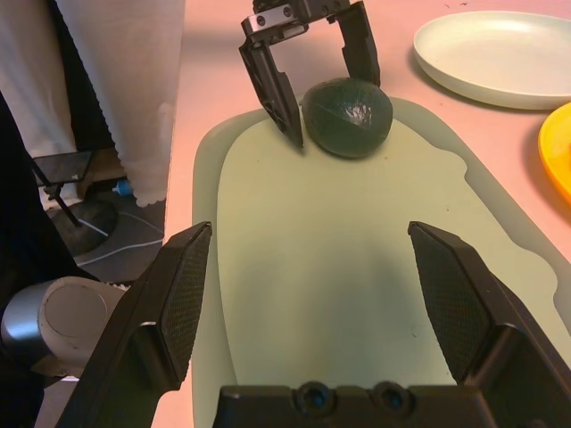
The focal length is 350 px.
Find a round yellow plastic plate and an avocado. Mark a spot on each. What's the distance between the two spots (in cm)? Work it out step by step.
Round yellow plastic plate: at (556, 129), depth ≈ 28.2 cm
Avocado: at (348, 111), depth ≈ 27.1 cm
Difference across the image ≈ 17.1 cm
Depth difference = 28.2 - 27.1 = 1.1 cm
Straight-line distance = √(difference across the image² + depth difference²) = √(17.1² + 1.1²) = 17.1 cm
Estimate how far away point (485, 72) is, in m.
0.380
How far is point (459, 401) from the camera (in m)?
0.060
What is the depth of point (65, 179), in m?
1.014
